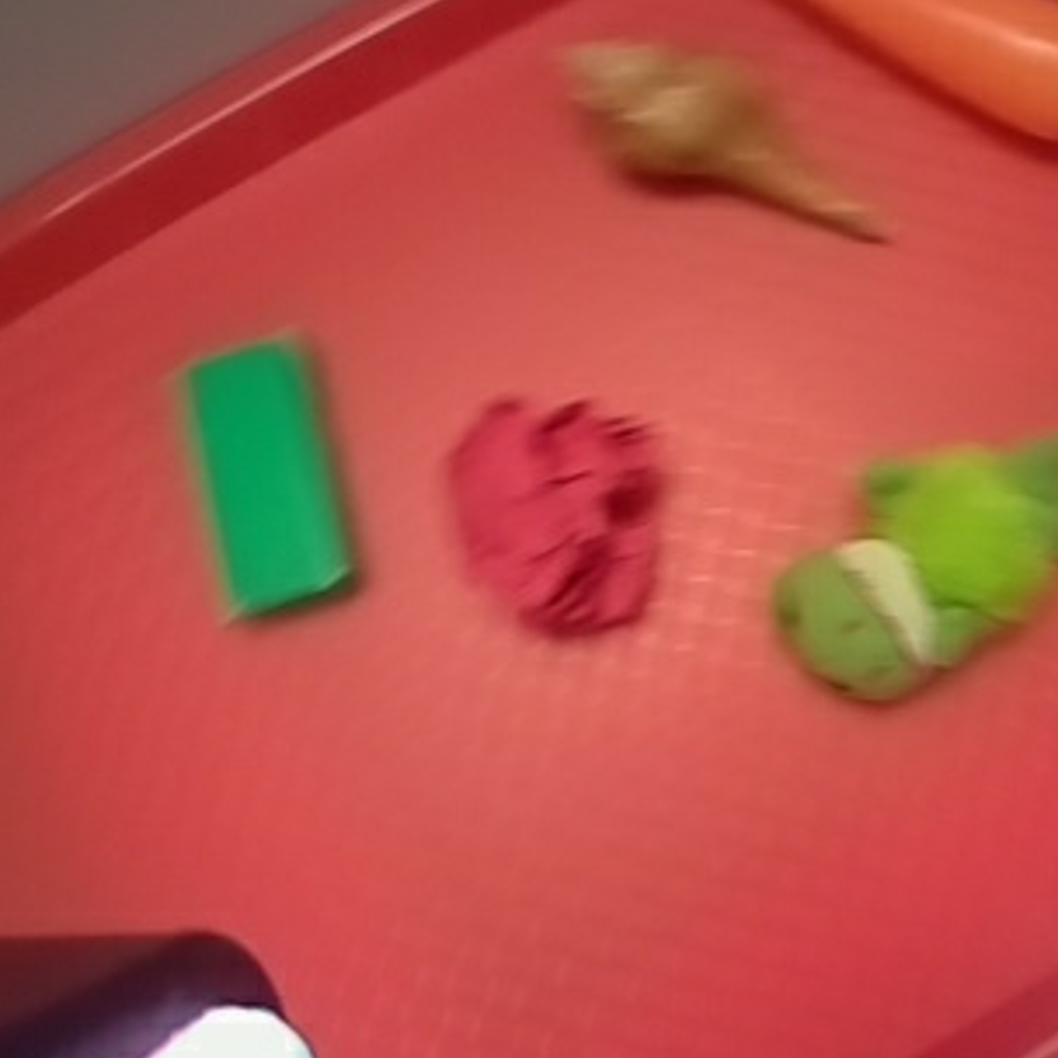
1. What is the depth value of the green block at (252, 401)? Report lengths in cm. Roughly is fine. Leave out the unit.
26
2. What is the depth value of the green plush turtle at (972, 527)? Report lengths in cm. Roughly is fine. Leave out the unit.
24
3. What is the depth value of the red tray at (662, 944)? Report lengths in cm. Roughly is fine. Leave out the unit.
26
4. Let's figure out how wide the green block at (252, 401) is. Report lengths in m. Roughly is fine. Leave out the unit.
0.03
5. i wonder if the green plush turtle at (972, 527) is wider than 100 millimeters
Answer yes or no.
No.
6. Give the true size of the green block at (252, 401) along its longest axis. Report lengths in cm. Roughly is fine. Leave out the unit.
6
